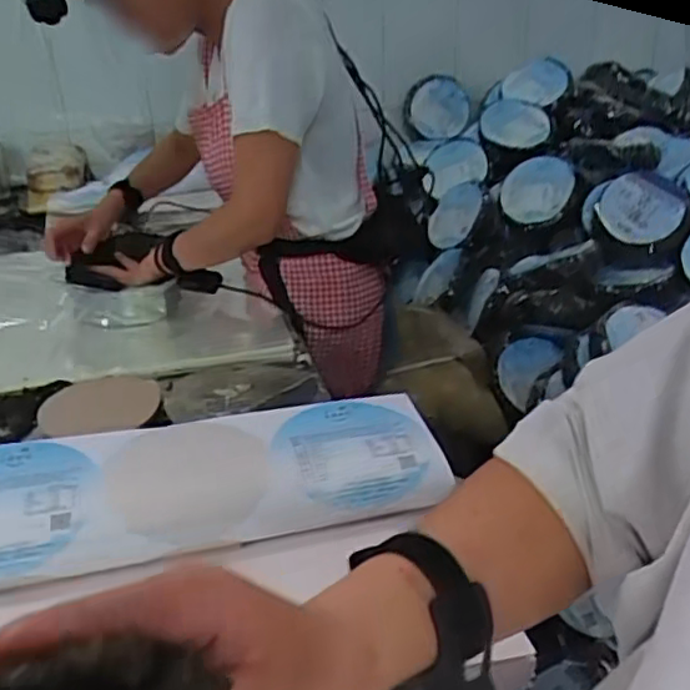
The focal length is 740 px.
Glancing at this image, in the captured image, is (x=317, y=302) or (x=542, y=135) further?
(x=542, y=135)

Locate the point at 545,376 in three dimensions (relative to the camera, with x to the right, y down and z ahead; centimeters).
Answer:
(33.5, 5.2, 122.7)

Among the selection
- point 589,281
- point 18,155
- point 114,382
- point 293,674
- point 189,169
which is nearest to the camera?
point 293,674

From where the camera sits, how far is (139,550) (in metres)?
0.68

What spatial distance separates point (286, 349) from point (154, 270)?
9.68 inches

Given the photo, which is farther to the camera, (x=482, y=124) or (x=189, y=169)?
(x=482, y=124)

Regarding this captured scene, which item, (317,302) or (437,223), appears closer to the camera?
(317,302)

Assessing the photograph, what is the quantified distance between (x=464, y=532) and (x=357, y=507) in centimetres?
34.6

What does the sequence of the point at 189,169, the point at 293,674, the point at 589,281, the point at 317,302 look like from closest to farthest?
the point at 293,674 → the point at 317,302 → the point at 589,281 → the point at 189,169

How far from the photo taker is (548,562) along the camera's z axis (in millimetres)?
365

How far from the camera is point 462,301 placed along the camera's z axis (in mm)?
1445

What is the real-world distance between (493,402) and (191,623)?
1.05 m

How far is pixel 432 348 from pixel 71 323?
0.59m

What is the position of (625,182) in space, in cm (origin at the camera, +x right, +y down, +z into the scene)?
(50.0, -28.9, 130.9)

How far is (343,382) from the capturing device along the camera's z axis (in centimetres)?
120.0

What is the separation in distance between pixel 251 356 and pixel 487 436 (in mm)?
422

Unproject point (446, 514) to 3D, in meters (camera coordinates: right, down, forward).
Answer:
(0.050, 0.085, 0.367)

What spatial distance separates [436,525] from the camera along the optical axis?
1.190ft

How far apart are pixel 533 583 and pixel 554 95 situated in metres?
1.64

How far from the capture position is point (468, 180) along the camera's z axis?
159.1 centimetres

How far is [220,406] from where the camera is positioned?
83.2cm

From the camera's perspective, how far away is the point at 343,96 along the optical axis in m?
1.03

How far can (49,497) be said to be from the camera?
68.9cm
